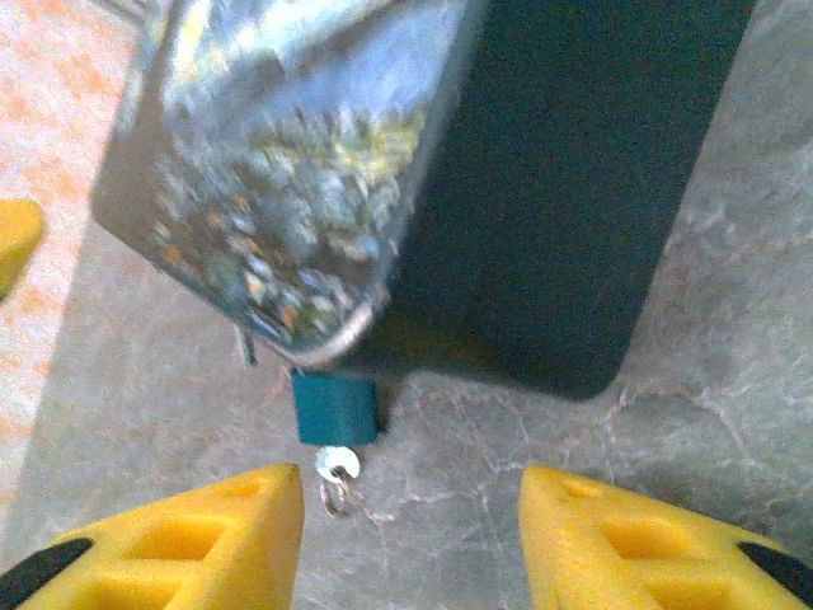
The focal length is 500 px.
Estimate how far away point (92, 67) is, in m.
0.62
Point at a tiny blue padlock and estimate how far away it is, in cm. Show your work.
Pixel: (337, 413)
Edge pixels: (295, 408), (376, 408)
Size in the image = 376 - 295 = 81 px
Physical size ≈ 2.5 cm
Distance = focal length * physical size / size in the image = 500 * 2.5 / 81 = 15.4 cm
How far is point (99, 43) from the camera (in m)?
0.63
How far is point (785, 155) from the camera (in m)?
0.10
